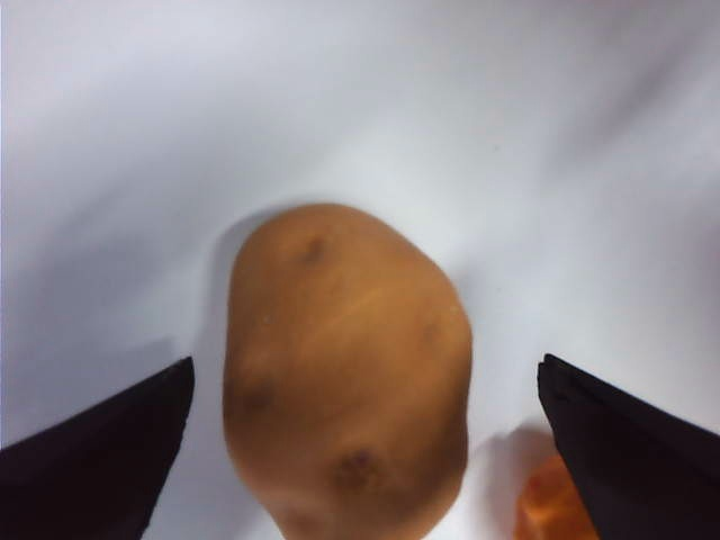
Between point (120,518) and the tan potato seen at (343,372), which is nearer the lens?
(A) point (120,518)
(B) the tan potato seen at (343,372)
(A)
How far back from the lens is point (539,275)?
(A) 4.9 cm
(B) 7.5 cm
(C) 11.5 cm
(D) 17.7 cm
(D)
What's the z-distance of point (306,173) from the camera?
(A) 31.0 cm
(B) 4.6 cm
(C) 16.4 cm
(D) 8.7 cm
(C)
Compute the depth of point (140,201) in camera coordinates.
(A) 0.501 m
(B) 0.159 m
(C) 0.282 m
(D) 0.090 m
(B)
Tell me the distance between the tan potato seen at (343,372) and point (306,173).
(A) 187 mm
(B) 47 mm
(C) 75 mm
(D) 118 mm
(C)
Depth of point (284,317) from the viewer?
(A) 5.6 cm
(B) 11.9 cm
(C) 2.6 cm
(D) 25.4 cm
(B)
